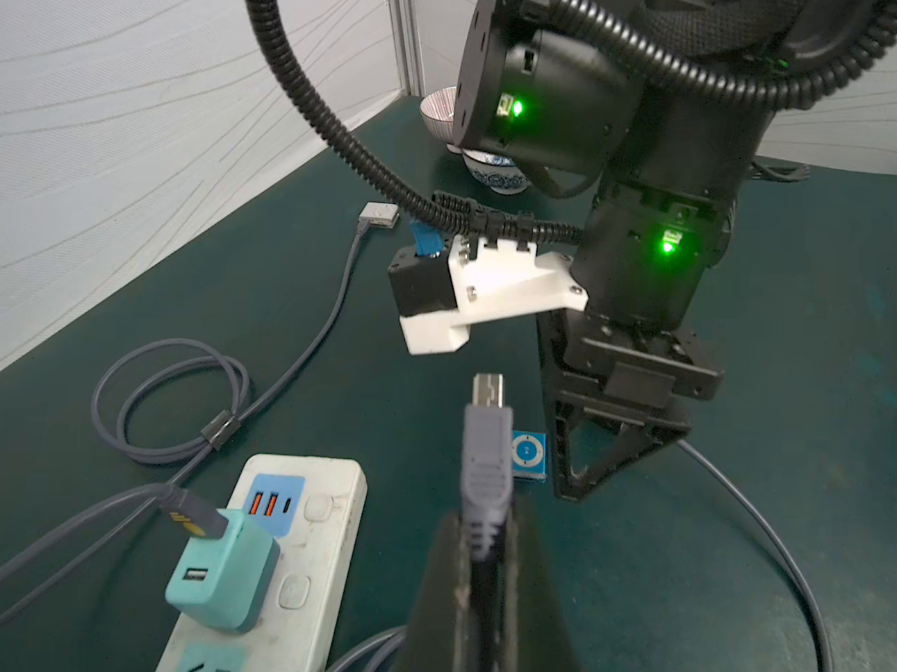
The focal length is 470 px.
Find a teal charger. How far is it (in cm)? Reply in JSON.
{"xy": [223, 573], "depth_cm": 21.7}
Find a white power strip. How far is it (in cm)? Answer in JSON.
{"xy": [283, 648], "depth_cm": 23.2}
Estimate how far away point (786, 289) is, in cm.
42.4
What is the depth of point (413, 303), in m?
0.20
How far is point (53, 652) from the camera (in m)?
0.26
